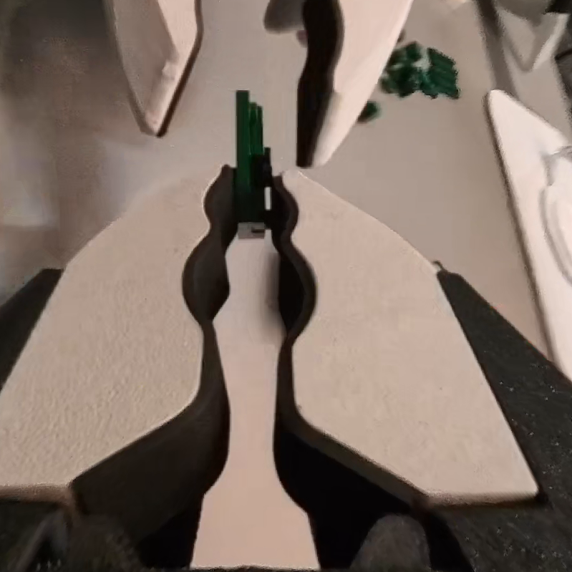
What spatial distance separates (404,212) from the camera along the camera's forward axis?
11.67 inches

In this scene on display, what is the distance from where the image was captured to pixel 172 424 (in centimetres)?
7.1

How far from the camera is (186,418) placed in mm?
72

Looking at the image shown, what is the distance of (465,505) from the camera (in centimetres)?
6.7

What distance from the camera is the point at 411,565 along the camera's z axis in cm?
6.1

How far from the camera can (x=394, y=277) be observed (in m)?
0.095
